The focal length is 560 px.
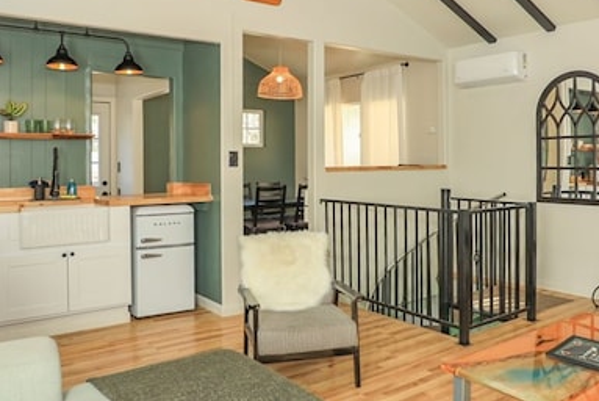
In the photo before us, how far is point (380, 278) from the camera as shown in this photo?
18.6ft

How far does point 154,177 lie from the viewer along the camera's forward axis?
20.4ft

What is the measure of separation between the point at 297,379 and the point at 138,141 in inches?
147

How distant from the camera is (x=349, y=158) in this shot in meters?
8.61

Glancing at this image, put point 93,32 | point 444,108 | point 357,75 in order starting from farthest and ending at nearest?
point 357,75
point 444,108
point 93,32

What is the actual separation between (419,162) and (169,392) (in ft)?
16.8

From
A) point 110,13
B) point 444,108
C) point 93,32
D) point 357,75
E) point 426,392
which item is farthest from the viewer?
point 357,75

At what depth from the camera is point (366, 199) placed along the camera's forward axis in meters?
5.73

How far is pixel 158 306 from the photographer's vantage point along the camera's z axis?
4815mm

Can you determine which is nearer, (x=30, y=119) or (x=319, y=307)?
(x=319, y=307)

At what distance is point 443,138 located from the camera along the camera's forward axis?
6298mm

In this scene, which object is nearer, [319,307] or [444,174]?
[319,307]

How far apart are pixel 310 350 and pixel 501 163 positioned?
362cm

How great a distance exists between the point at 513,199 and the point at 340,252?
1932mm

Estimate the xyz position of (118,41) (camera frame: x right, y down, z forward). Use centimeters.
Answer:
(-166, -146, 538)

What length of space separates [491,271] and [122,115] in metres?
4.04

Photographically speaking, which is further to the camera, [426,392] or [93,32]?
[93,32]

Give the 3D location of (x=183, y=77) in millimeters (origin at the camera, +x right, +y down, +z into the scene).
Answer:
(-1107, -1189, 5597)

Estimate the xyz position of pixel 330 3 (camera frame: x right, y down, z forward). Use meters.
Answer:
(0.31, -1.88, 5.41)

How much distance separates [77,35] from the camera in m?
5.17

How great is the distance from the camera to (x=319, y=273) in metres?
3.62

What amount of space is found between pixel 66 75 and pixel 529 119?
14.3 ft

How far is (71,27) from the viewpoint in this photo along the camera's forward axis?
512cm
